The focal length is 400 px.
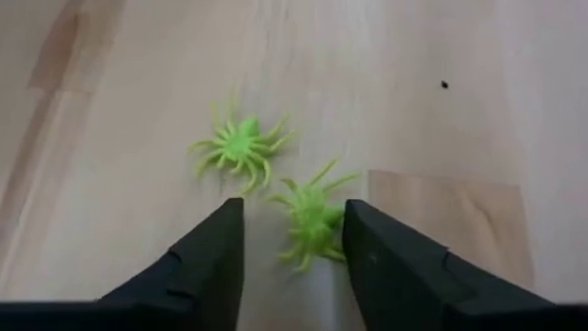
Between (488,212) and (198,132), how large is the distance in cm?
7.2

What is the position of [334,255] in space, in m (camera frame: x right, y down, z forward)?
(0.009, 0.020, 0.090)

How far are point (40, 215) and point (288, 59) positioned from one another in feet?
0.243

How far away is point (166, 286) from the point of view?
0.060 meters

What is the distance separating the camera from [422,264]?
0.073 metres

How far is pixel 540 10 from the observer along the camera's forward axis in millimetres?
123

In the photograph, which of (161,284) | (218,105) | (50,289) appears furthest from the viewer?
(218,105)

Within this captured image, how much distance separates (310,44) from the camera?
0.114 meters

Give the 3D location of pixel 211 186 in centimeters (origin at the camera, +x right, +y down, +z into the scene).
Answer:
(-2.1, 0.5, 9.9)

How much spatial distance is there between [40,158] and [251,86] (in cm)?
5.8

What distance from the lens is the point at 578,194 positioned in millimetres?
97

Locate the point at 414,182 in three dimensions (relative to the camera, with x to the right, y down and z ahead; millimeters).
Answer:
(28, 4, 97)

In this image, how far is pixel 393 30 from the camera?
0.118 m

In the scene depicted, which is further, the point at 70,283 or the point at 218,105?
the point at 218,105

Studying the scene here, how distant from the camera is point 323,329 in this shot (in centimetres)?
8.5

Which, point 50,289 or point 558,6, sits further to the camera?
point 558,6

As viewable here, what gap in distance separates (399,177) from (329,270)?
1.08 inches

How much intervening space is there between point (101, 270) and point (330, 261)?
0.050 metres

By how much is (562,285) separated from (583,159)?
0.031 meters

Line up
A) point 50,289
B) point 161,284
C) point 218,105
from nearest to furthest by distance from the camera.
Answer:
point 161,284 < point 50,289 < point 218,105

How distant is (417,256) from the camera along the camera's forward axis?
0.075 metres

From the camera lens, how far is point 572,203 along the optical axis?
9.6 centimetres
